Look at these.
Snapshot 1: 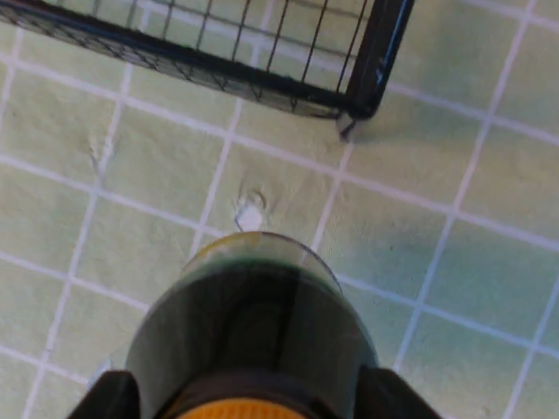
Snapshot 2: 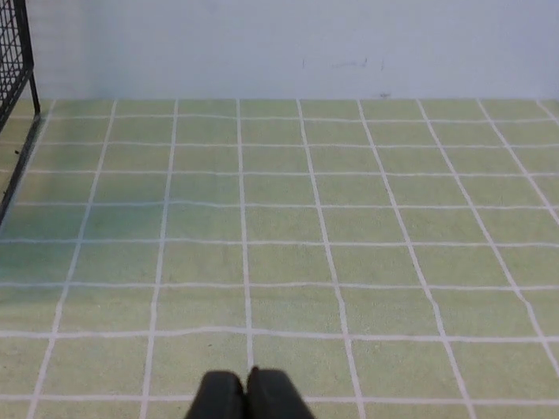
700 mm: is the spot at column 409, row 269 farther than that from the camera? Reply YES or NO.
NO.

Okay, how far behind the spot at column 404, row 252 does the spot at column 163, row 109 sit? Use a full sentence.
The additional distance from the camera to the spot at column 163, row 109, beyond the spot at column 404, row 252, is 144 mm.

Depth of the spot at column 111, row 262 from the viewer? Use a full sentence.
The z-distance from the camera to the spot at column 111, row 262 is 406 mm.

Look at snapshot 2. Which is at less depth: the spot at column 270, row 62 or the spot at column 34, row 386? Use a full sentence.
Between the spot at column 34, row 386 and the spot at column 270, row 62, the nearer to the camera turns out to be the spot at column 34, row 386.

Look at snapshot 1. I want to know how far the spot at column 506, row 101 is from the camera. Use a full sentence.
The spot at column 506, row 101 appears at a camera distance of 311 mm.

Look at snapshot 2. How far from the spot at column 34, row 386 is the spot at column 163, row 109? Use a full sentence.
Taking depth into account, the spot at column 163, row 109 and the spot at column 34, row 386 are 308 mm apart.

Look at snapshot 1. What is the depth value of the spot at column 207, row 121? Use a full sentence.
The scene depth at the spot at column 207, row 121 is 311 mm.

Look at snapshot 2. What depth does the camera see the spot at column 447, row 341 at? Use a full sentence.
The spot at column 447, row 341 is at a depth of 373 mm.

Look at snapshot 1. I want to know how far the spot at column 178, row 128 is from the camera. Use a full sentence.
The camera is separated from the spot at column 178, row 128 by 312 mm.

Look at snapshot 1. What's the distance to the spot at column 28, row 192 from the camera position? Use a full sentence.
Looking through the camera, the spot at column 28, row 192 is about 306 mm away.

